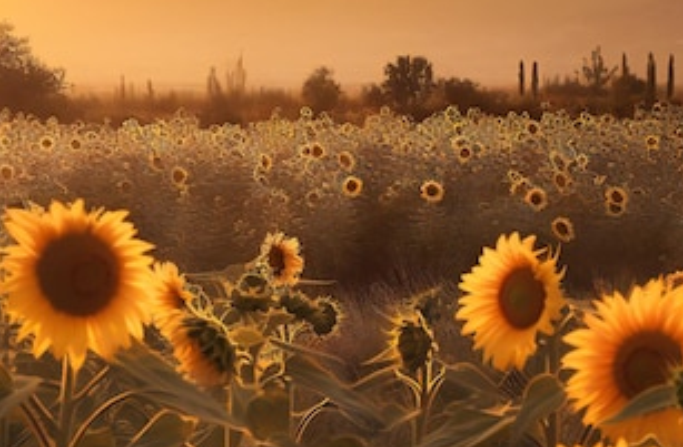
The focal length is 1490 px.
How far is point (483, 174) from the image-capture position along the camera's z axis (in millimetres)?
13046

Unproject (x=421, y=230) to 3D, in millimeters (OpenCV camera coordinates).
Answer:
(603, 51, 11214)

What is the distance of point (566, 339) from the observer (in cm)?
253

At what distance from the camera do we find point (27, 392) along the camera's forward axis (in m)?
2.23

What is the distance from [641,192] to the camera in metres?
11.6

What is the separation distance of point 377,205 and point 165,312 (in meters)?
9.34

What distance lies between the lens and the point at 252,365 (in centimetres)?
313

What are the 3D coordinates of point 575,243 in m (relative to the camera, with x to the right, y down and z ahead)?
(1.73, 0.15, 11.06)

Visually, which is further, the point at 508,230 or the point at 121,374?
the point at 508,230

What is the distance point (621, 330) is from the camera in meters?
2.50

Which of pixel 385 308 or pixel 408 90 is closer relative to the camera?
pixel 385 308

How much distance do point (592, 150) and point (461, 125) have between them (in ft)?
13.2

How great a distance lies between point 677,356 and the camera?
96.7 inches

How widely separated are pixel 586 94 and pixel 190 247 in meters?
30.6

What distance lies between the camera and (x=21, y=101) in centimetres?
4117

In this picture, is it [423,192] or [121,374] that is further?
[423,192]

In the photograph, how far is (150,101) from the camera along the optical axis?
46935mm

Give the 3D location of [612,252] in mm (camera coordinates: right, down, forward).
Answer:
(1972, 211, 10829)

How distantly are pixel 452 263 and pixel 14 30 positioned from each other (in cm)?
3298

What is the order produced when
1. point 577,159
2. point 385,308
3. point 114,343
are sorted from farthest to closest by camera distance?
point 577,159 → point 385,308 → point 114,343

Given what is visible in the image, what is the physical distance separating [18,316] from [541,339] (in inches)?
46.6

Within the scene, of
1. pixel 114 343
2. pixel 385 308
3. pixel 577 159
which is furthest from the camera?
pixel 577 159

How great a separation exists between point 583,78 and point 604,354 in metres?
39.3
